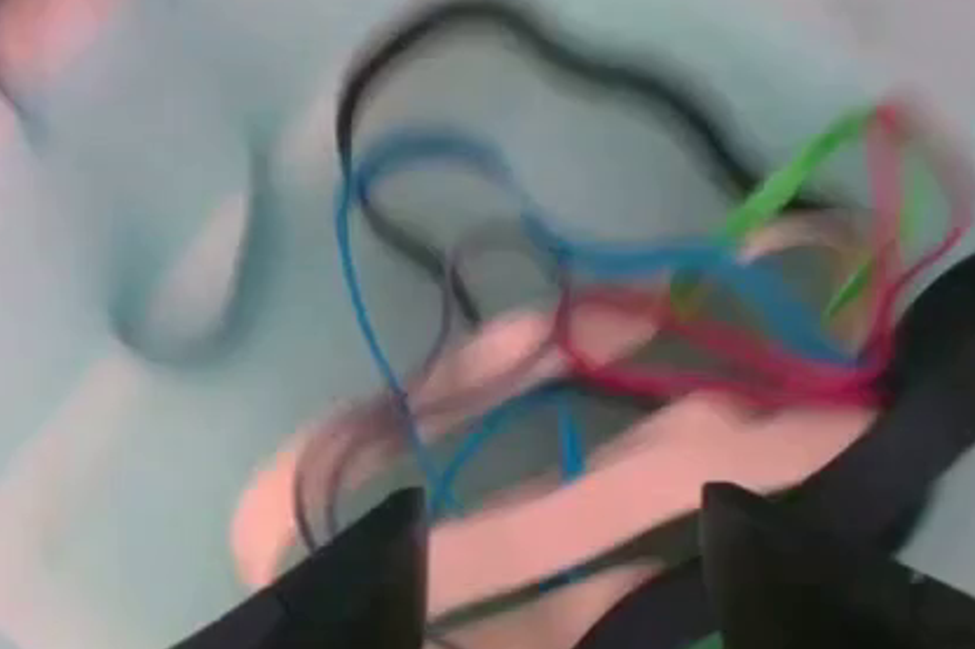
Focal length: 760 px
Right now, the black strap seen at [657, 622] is 46 mm from the gripper tips.
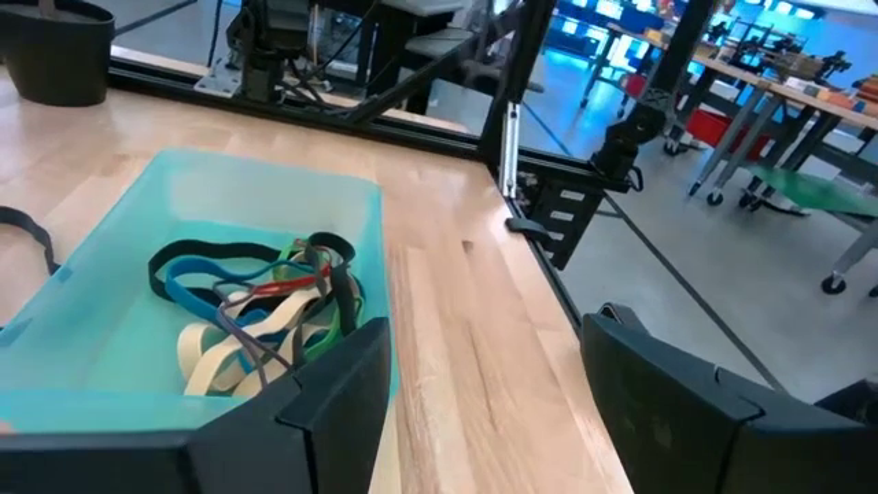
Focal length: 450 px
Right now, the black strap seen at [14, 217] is 424 mm from the gripper tips.
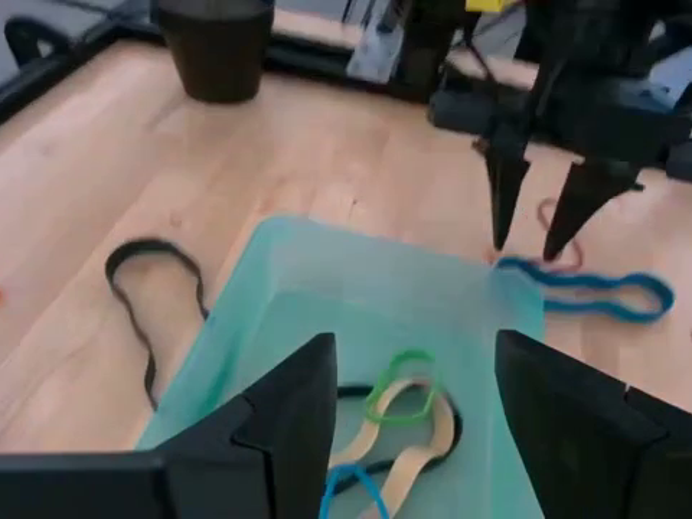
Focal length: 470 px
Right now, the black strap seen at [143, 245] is 301 mm from the gripper tips.
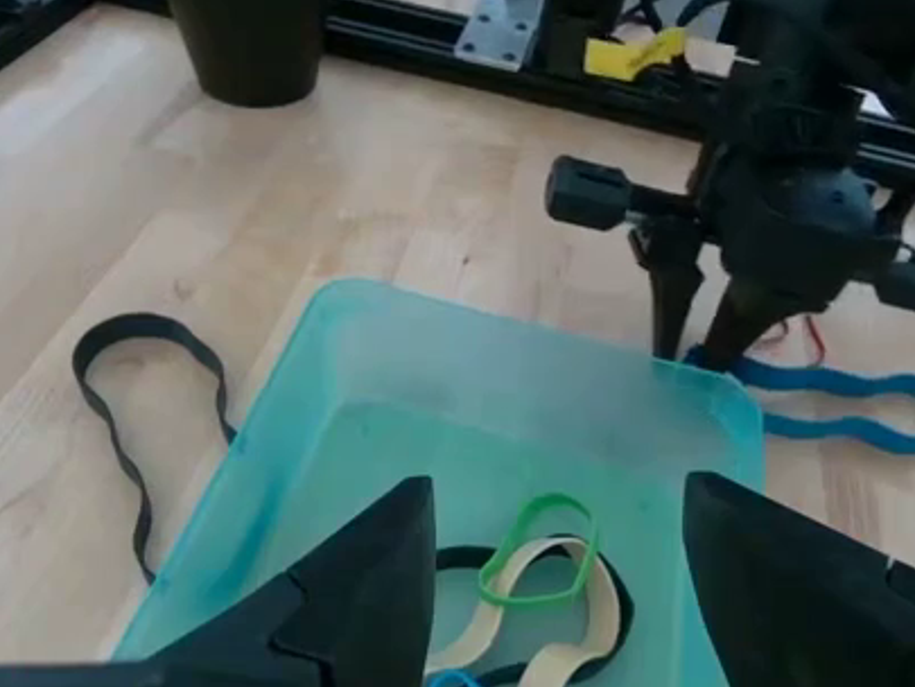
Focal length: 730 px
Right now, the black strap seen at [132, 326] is 299 mm from the gripper tips.
